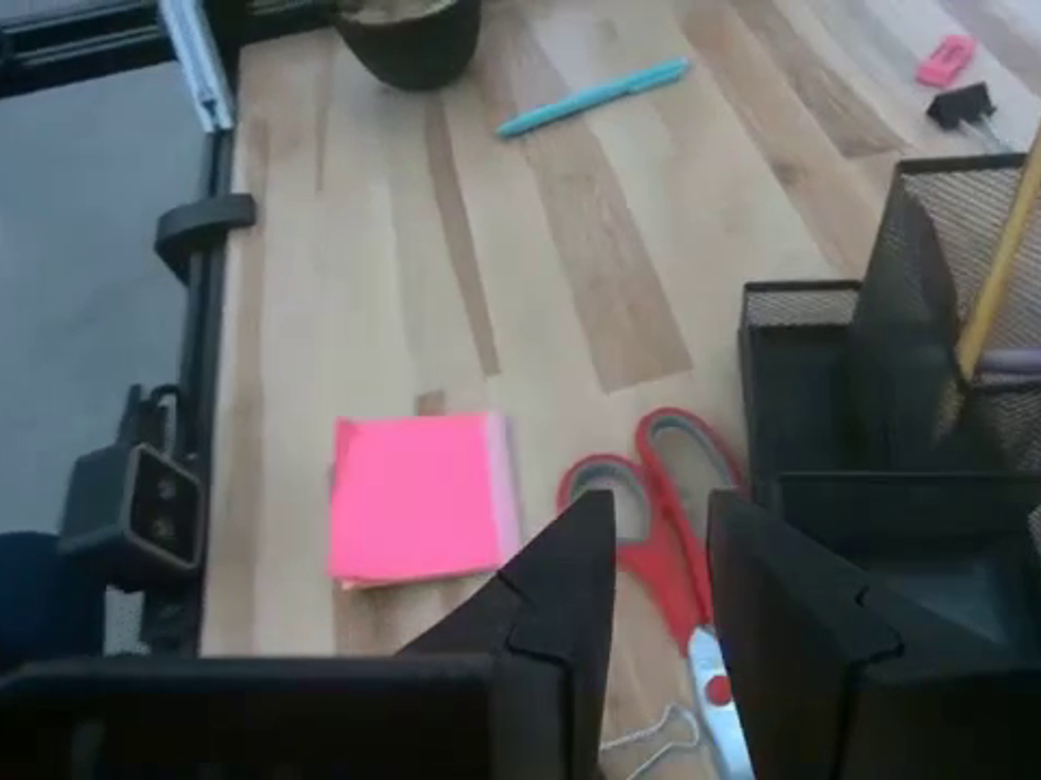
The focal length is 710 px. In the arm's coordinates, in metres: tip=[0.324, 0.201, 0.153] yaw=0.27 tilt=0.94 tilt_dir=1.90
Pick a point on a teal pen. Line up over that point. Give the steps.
Teal pen: pixel (666, 72)
Where the gripper would land: (666, 708)
Error right in the picture ~ 0.022 m
Error up in the picture ~ 0.390 m
Picture right, in the arm's axes = (cos(yaw), sin(yaw)) = (cos(0.27), sin(0.27)) = (0.964, 0.267)
Picture up, in the arm's axes = (-sin(yaw), cos(yaw)) = (-0.267, 0.964)
Move = error right * picture right + error up * picture up = 0.022 * (0.964, 0.267) + 0.390 * (-0.267, 0.964) = (-0.083, 0.382) m
New position = tip + move = (0.324, 0.201) + (-0.083, 0.382) = (0.241, 0.583) m
Distance to move = sqrt((-0.083)**2 + 0.382**2) = 0.391 m
Lined up already (within 0.02 m)? 0.391 >= 0.02, so no
